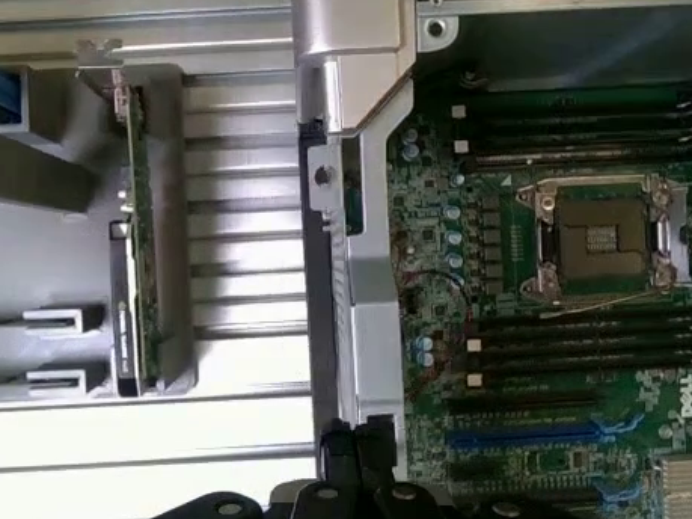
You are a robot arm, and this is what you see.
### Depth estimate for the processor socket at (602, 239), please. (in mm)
370 mm

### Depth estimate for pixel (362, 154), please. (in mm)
227 mm

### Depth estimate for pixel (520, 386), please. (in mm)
368 mm

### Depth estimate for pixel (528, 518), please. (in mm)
101 mm

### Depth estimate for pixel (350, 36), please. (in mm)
210 mm

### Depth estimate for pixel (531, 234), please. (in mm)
368 mm

